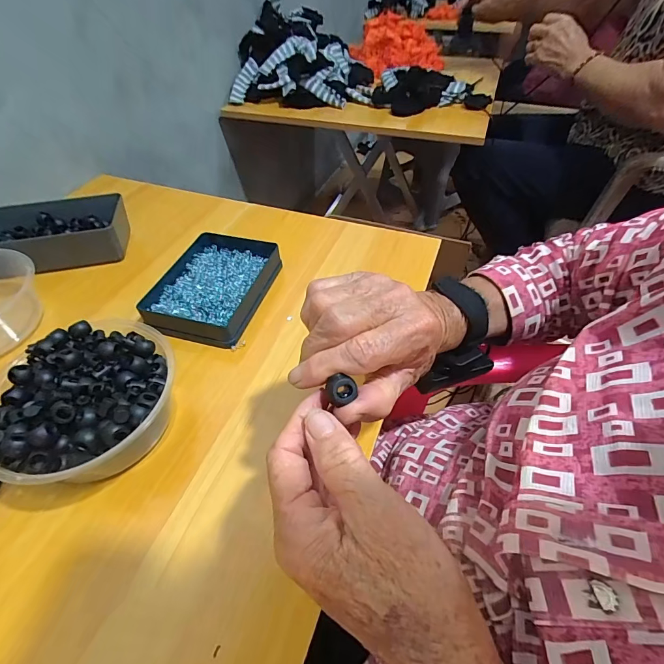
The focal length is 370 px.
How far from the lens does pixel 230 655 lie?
22.6 centimetres

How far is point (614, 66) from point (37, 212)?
97.9 cm

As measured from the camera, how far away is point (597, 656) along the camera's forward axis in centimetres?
14.8

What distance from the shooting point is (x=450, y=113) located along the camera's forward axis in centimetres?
83.5

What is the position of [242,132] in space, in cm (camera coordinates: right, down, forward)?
(-27.4, -61.2, 113.5)

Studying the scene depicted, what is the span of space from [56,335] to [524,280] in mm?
406

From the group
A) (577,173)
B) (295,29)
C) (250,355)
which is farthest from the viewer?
(295,29)

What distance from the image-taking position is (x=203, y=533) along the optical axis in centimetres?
27.2

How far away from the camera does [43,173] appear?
0.538m

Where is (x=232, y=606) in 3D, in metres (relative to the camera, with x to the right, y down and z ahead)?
(-0.065, 0.181, 0.244)

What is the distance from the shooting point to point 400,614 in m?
0.138

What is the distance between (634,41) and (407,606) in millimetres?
1005

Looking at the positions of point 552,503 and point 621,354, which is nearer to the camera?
point 552,503

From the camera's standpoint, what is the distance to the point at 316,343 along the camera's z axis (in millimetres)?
209

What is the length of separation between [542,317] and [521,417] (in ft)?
0.413

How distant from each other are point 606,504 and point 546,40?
0.925 meters

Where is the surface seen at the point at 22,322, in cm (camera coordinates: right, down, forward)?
(-37.2, -1.1, 44.5)

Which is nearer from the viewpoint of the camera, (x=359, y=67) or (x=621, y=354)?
(x=621, y=354)

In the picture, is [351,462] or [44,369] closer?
[351,462]

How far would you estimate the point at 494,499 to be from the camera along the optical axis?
0.743 ft

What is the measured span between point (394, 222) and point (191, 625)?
1.401 metres

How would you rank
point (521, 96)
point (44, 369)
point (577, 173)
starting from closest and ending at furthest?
point (44, 369) < point (577, 173) < point (521, 96)

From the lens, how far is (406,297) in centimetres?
22.1
